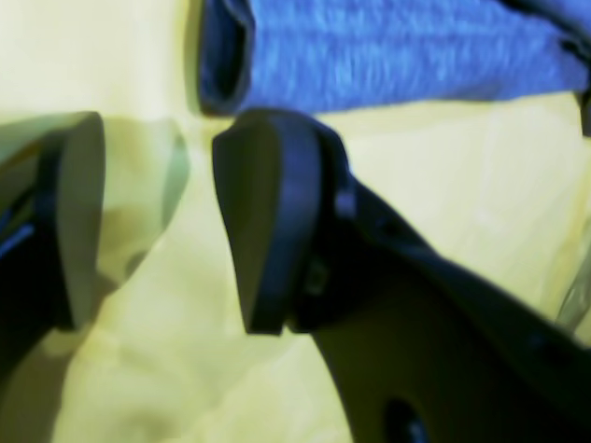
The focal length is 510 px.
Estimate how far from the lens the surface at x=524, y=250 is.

40.3 cm, roughly.

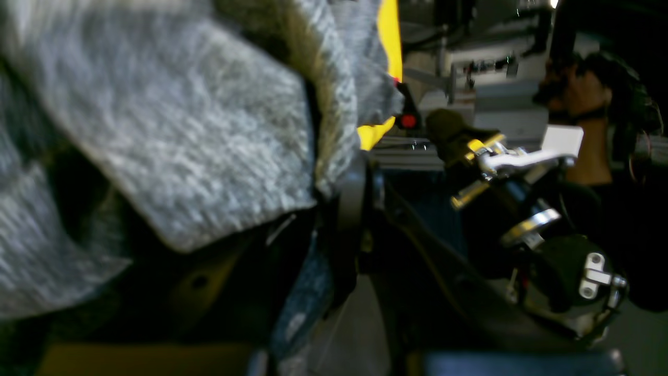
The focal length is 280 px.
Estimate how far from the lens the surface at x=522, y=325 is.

5.4 cm, roughly.

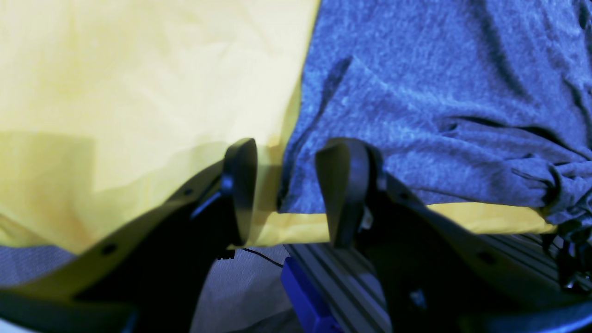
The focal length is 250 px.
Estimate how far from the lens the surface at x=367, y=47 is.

16.9 cm, roughly.

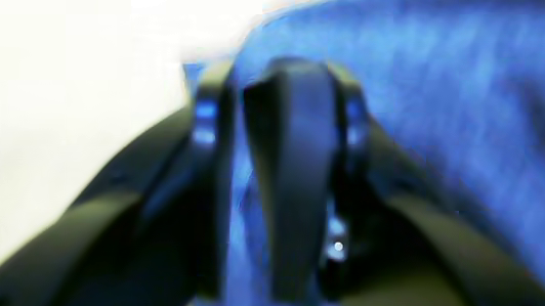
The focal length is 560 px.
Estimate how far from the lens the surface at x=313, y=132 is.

9.2 cm, roughly.

